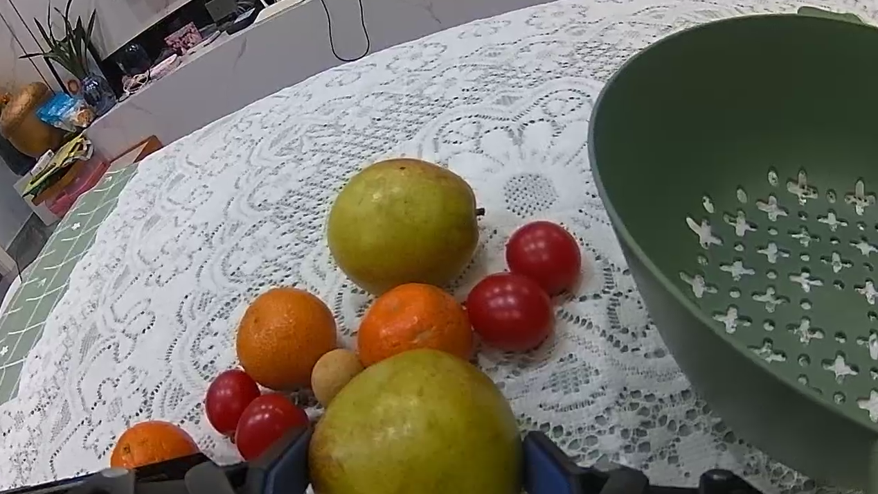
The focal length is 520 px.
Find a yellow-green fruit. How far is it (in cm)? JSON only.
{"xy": [413, 459], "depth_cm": 12.0}
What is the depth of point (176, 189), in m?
0.47
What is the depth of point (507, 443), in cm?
13.2
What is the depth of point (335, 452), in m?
0.13
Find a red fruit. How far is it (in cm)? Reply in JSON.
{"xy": [543, 253], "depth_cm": 20.5}
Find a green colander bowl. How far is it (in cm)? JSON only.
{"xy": [798, 227], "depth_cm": 18.7}
